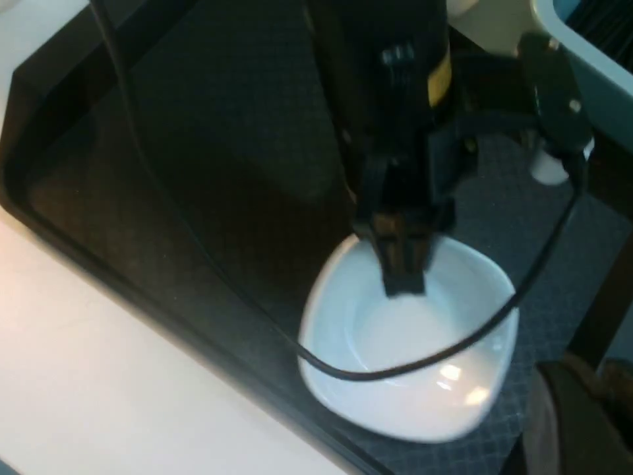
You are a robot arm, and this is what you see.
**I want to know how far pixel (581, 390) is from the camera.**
It's 101 millimeters away.

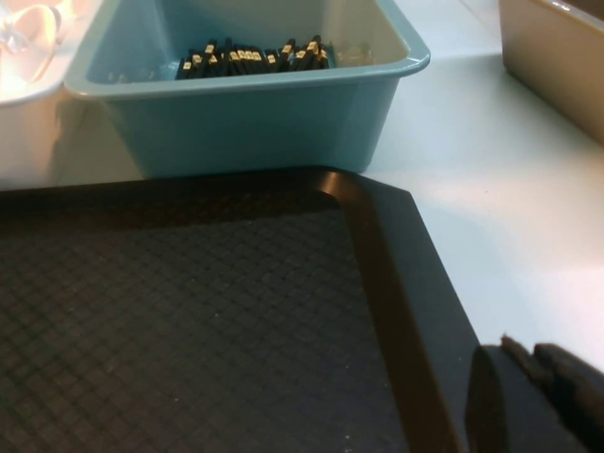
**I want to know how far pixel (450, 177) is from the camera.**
It's 398 millimeters away.

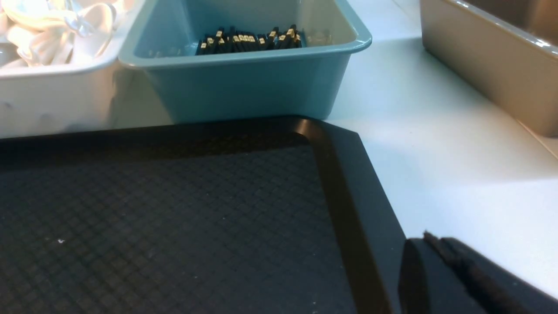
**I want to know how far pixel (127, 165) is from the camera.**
It's 339 millimeters away.

